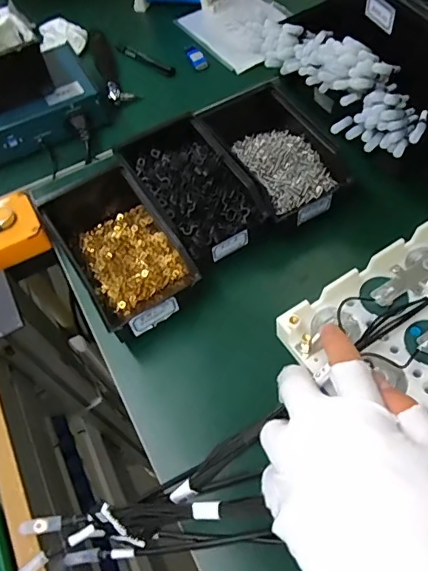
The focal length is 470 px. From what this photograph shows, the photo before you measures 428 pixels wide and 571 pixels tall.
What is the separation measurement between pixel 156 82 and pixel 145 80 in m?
0.02

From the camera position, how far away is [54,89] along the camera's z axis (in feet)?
2.13

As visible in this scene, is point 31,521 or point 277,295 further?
point 277,295

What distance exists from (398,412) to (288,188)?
32.1cm

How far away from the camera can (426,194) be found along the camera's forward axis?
57.5 centimetres

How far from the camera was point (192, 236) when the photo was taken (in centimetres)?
49.4

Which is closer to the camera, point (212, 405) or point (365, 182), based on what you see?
point (212, 405)

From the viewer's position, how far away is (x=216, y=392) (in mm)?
472

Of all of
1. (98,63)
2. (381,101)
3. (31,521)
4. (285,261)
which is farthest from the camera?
(98,63)

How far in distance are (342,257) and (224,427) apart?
22.6cm

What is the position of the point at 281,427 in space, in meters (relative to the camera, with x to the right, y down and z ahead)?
(0.038, 0.079, 0.265)

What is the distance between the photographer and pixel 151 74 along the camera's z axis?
742mm

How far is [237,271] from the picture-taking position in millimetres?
511

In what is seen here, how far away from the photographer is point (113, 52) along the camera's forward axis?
2.527ft

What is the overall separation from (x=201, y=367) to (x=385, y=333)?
0.22 meters

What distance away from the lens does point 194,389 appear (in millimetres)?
472

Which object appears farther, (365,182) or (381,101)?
(365,182)

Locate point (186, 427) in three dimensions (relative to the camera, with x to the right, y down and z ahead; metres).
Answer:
(-0.026, 0.135, 0.457)

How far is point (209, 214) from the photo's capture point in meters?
0.50

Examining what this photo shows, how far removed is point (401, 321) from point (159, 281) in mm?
272

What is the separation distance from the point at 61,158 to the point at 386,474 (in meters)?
0.59

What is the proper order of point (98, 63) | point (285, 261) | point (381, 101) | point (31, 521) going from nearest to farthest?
1. point (31, 521)
2. point (381, 101)
3. point (285, 261)
4. point (98, 63)

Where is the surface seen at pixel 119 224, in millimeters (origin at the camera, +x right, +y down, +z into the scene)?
(-111, -72, 559)
